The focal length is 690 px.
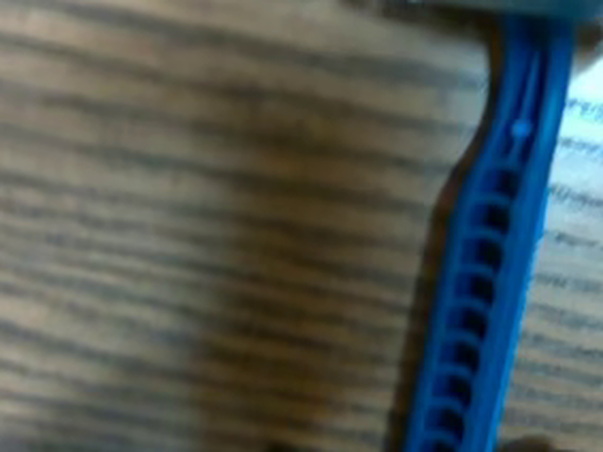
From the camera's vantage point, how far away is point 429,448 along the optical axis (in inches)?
3.78

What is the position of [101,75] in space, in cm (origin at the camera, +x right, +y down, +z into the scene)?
(-2.6, -2.0, 9.9)

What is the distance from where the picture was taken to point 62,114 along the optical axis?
0.101m

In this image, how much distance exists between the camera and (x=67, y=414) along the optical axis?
105 millimetres

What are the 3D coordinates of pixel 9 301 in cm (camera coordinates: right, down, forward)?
(-4.0, 1.1, 10.5)

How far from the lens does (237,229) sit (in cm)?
9.8

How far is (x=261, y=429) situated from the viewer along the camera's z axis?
0.332ft

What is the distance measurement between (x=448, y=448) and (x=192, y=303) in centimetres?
4.1

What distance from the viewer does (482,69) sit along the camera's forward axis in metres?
0.091

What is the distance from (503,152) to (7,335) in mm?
74

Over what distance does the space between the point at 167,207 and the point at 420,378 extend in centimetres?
4.2

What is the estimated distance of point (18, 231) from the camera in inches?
4.07

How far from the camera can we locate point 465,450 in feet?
0.306

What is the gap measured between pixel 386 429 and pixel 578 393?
2.8 cm
